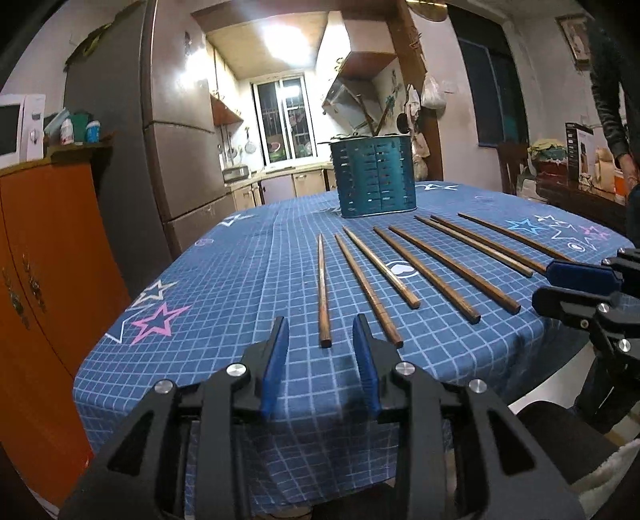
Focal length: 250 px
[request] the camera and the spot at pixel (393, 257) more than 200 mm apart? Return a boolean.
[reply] True
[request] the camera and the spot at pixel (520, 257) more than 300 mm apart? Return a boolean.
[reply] False
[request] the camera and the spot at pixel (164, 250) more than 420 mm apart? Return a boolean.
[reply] True
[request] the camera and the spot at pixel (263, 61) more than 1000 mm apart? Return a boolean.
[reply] True
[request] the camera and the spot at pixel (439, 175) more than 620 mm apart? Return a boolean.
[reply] True
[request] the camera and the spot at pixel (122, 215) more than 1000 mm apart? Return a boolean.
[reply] False
